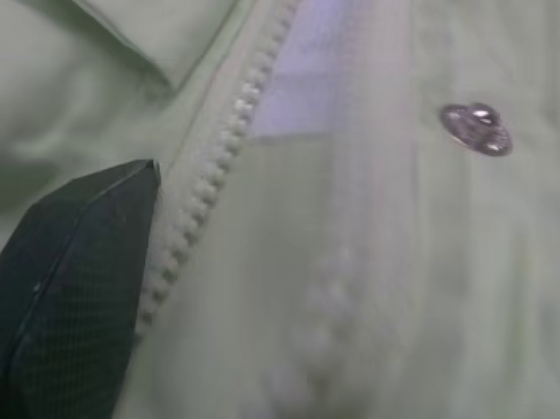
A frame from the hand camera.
The snap at (478,128) has a width of 1.2 cm.
From the viewpoint of this photo, the snap at (478,128) is 9.8 cm away.
